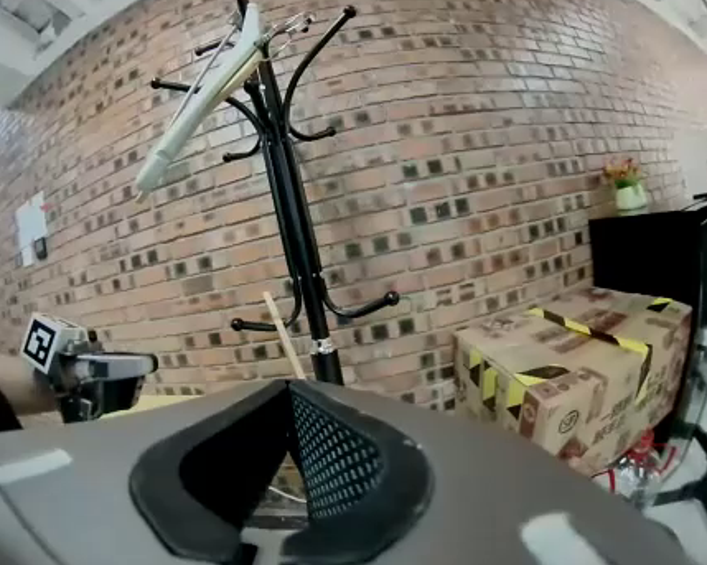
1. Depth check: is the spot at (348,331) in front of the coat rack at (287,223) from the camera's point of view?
no
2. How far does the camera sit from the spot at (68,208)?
55.0 centimeters
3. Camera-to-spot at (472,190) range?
70.0 centimeters
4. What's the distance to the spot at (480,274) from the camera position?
73.8 centimeters
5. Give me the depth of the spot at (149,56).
49.9 centimeters
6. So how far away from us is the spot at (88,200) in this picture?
56.1 centimeters
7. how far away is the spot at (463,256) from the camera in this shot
72.4 centimeters
